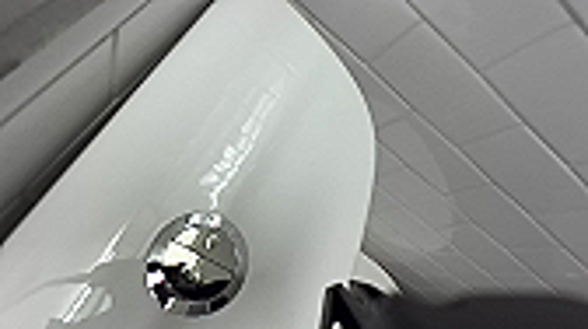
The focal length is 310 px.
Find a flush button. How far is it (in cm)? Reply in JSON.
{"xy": [197, 253], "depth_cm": 18.9}
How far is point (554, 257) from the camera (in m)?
0.460
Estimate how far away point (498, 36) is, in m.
0.264
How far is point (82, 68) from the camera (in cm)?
16.0
